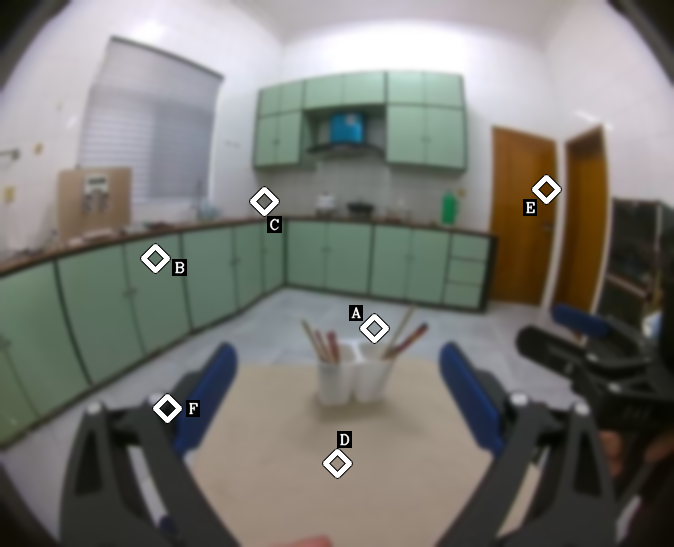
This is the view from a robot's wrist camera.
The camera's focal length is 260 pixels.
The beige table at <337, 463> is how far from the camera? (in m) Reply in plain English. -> 0.34 m or so.
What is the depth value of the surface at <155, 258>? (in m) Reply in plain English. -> Roughly 1.23 m from the viewpoint.
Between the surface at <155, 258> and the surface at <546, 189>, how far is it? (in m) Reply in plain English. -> I get 3.65 m.
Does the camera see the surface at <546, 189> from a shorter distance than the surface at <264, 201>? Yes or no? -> Yes.
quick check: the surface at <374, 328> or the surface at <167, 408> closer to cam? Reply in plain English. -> It's the surface at <167, 408>.
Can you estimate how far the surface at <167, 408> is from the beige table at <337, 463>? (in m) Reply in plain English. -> approx 0.38 m
